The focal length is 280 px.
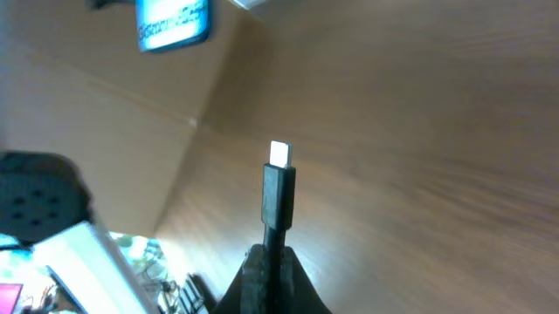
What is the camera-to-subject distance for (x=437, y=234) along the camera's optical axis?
292 mm

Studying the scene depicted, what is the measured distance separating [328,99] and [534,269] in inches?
13.33

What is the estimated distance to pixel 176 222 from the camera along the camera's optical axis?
78.9 cm

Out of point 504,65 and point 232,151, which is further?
point 232,151

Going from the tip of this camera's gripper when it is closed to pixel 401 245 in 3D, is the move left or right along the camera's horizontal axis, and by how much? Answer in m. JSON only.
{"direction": "right", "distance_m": 0.139}

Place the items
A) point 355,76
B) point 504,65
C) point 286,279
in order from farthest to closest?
point 355,76 > point 504,65 > point 286,279

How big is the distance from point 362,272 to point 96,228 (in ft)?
0.991

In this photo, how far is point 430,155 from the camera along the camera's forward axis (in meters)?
0.324

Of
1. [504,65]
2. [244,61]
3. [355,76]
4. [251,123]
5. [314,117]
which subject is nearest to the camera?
[504,65]

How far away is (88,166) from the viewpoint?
30.99 inches

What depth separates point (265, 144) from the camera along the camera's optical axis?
0.582m

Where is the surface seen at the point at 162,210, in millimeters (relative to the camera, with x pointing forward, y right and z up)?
(909, -370, -176)

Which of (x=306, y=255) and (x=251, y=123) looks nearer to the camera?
(x=306, y=255)

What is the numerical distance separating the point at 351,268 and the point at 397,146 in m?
0.164

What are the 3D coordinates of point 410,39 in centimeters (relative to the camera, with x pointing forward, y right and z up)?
(39.6, 18.7, 16.4)

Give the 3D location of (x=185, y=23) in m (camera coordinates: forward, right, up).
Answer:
(0.148, -0.048, 0.069)

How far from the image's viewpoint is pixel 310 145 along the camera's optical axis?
0.482 metres

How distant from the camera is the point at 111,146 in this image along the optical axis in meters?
0.807

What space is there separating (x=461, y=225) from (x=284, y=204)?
0.267 metres

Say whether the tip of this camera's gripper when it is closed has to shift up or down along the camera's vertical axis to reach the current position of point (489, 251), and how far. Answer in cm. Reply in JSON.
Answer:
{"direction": "down", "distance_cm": 5.2}

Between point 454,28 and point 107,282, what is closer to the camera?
point 107,282

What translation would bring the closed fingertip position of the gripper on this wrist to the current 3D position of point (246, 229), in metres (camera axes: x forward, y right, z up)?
(0.445, -0.057, -0.106)

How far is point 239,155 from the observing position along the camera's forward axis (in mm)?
649

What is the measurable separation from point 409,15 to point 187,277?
653mm

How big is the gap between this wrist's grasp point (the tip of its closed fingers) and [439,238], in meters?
0.261

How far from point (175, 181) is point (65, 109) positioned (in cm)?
35.0

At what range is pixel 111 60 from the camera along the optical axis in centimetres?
76.8
